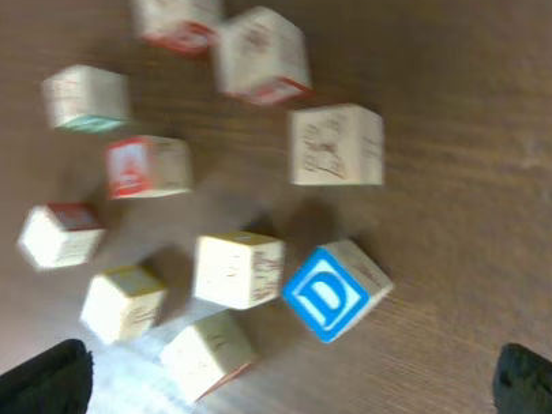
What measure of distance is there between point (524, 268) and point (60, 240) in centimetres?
25.7

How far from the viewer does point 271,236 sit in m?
0.232

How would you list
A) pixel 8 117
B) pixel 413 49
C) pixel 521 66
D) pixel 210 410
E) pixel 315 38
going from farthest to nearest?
pixel 8 117 > pixel 210 410 > pixel 315 38 > pixel 413 49 > pixel 521 66

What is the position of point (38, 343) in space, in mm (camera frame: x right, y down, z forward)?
(-182, 105, 345)

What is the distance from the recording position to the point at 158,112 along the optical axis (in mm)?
272

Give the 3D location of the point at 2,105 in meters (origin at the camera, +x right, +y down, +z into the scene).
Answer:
(-0.222, -0.082, 0.363)

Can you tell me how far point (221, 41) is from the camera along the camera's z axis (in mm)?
208

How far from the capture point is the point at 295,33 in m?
0.211

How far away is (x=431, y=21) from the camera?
18.7cm

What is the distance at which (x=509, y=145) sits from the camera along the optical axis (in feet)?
0.568

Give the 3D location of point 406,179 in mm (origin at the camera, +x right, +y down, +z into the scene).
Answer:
(58, -12, 195)

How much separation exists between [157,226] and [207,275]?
76mm

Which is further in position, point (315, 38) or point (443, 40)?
point (315, 38)

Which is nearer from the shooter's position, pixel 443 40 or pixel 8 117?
pixel 443 40

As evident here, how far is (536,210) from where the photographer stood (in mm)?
169

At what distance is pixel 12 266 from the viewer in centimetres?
36.0

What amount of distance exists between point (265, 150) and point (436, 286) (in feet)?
0.355

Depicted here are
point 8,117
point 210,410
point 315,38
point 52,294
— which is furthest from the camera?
point 8,117

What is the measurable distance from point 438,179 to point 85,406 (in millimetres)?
154

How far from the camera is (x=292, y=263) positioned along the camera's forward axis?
0.741ft

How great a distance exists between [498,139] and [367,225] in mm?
66

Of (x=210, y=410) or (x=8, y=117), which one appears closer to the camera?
(x=210, y=410)

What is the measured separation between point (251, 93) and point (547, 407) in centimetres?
17.1
